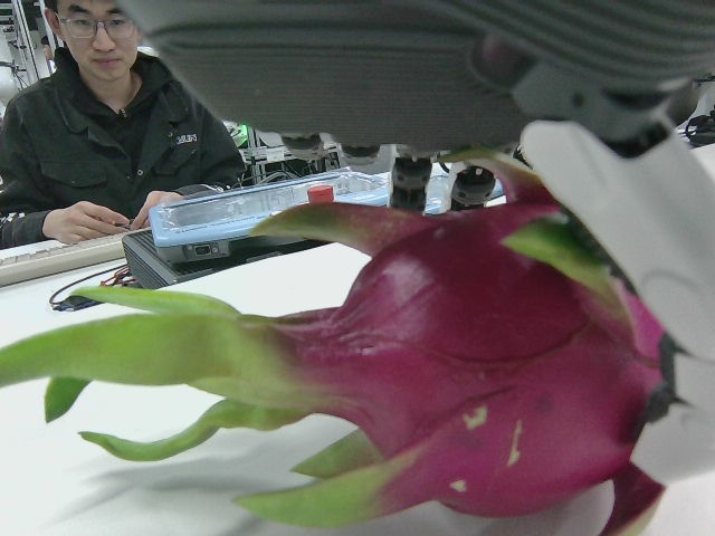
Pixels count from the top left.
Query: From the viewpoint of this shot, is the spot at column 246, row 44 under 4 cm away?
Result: no
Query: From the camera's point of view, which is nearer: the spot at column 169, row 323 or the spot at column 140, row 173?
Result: the spot at column 169, row 323
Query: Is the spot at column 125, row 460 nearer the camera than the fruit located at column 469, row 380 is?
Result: no
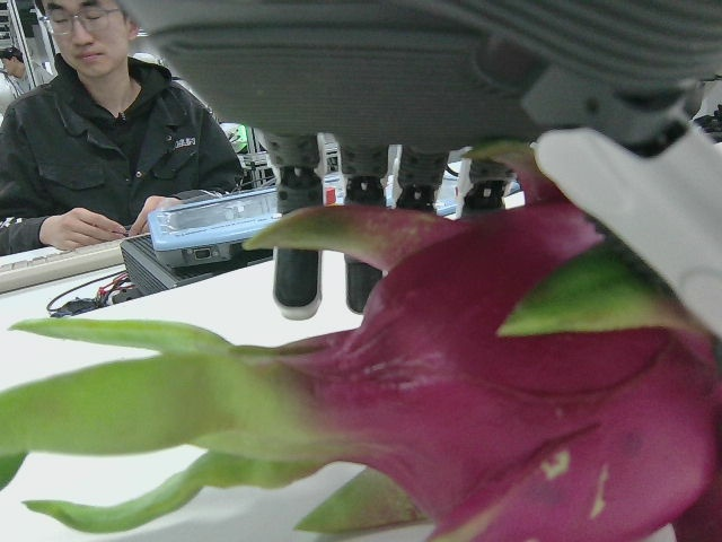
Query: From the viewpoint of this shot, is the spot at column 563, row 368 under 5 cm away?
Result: no
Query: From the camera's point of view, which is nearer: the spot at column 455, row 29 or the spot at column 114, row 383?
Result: the spot at column 455, row 29
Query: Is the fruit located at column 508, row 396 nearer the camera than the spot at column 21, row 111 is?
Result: yes
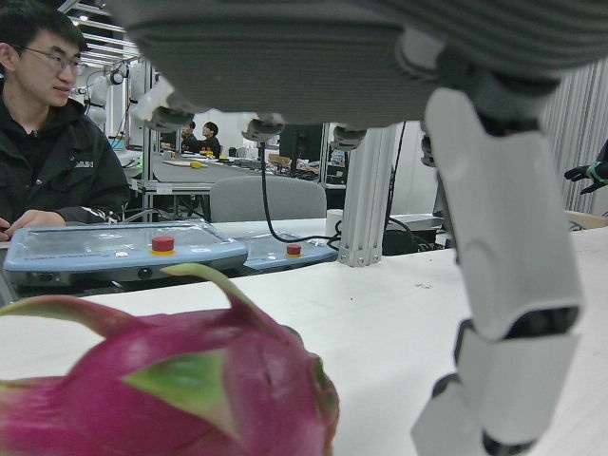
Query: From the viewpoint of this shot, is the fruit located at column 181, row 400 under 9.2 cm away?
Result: no
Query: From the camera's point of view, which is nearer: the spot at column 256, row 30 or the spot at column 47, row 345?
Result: the spot at column 256, row 30
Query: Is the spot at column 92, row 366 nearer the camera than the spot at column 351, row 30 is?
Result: no
